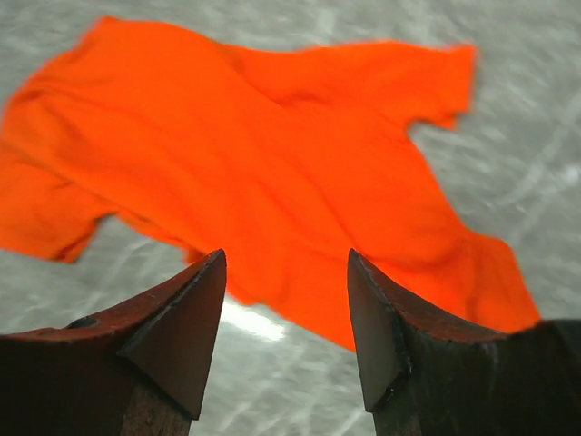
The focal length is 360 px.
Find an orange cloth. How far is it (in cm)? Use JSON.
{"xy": [277, 159], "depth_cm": 36.8}
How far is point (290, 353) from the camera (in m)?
0.354
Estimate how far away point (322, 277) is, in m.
0.353
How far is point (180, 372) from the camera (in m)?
0.094
